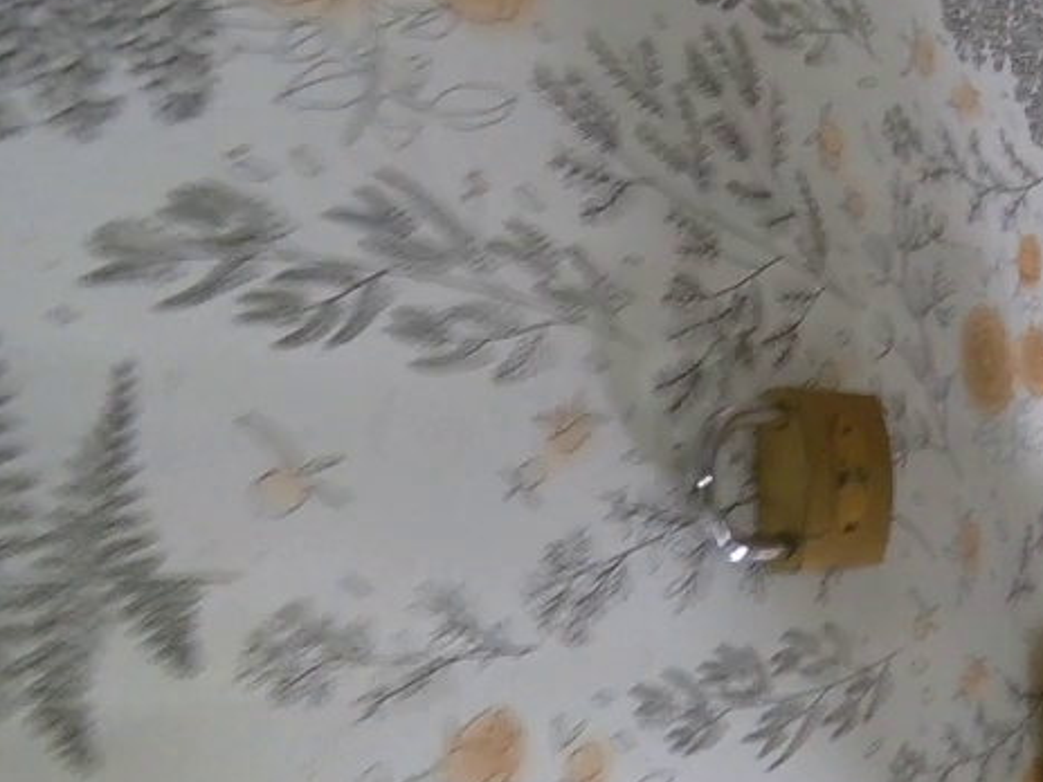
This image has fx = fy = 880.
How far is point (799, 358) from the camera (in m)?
0.242
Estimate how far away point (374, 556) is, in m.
0.160
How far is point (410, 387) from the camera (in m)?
0.165
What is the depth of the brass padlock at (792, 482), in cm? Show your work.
True size ≈ 4.6 cm
Edges: (792, 389), (792, 571)
Apparent size = 571 - 389 = 182 px
Depth = focal length * true size / apparent size = 880 * 4.6 / 182 = 22.2 cm
